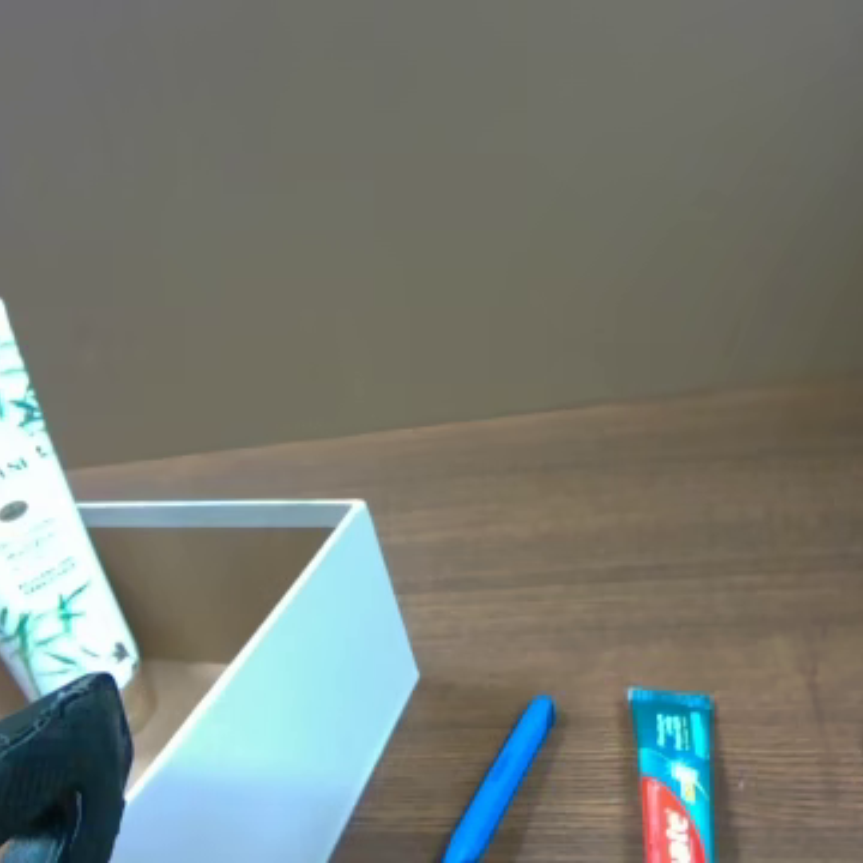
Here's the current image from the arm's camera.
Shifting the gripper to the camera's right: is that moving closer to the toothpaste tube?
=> yes
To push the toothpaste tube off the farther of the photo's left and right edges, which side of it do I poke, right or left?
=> right
